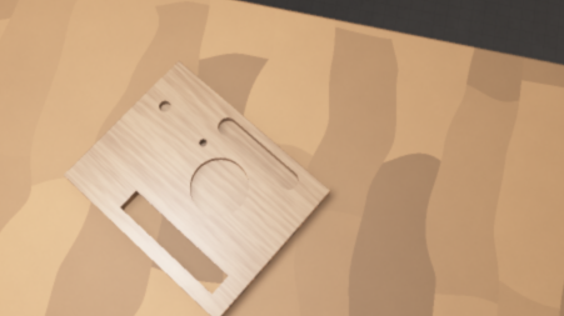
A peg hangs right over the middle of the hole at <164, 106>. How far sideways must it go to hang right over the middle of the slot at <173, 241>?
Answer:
108mm.
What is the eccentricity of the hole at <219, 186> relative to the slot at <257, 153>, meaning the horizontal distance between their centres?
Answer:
40mm.
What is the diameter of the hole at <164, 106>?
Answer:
10mm.
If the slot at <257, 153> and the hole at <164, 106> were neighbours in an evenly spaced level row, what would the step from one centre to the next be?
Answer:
85mm.
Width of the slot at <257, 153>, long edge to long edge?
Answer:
16mm.
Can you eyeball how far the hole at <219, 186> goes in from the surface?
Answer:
8mm.
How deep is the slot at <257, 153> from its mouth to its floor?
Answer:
9mm.
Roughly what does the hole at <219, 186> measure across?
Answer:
46mm.
